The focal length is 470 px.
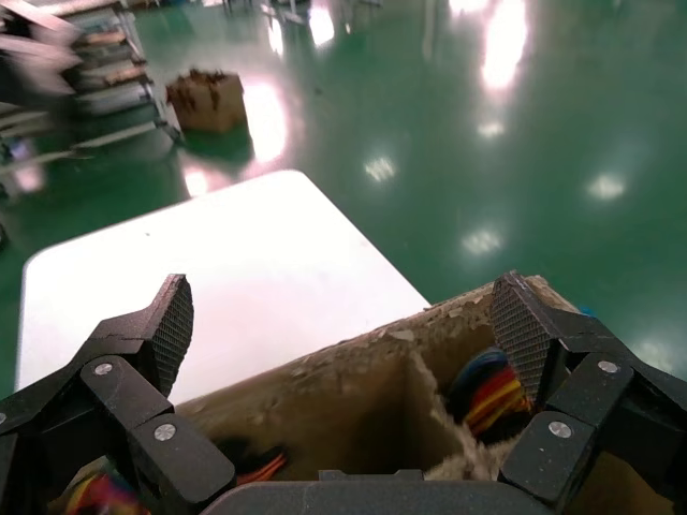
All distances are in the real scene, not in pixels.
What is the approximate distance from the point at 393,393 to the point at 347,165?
7.121ft

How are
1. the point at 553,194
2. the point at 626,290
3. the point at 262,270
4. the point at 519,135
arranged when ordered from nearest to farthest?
the point at 262,270 → the point at 626,290 → the point at 553,194 → the point at 519,135

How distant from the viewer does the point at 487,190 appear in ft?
7.114

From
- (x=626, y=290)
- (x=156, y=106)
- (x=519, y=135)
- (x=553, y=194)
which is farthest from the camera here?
(x=156, y=106)

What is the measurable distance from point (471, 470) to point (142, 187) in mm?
2552

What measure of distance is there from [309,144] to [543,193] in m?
1.257

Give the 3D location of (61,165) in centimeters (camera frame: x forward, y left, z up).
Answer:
(277.3, 174.8, 57.0)

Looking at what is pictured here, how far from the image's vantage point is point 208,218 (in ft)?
3.076

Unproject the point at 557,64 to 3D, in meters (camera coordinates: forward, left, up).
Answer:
(3.204, -1.411, 1.276)

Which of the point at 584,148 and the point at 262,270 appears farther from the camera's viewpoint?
the point at 584,148

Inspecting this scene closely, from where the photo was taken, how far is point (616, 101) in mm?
2716

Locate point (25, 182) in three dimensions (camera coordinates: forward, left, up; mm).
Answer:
(2617, 1878, 441)

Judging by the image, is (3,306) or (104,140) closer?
(3,306)

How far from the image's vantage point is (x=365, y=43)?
397.0 cm

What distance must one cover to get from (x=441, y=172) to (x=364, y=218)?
0.508 m

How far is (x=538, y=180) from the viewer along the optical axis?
86.22 inches

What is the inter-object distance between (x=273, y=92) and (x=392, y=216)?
1.738 m

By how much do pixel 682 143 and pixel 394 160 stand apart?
1347 mm

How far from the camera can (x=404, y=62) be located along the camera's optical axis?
11.552ft

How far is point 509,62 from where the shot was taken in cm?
333.6

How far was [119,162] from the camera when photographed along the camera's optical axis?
2729mm

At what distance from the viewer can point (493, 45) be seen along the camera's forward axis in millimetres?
3629
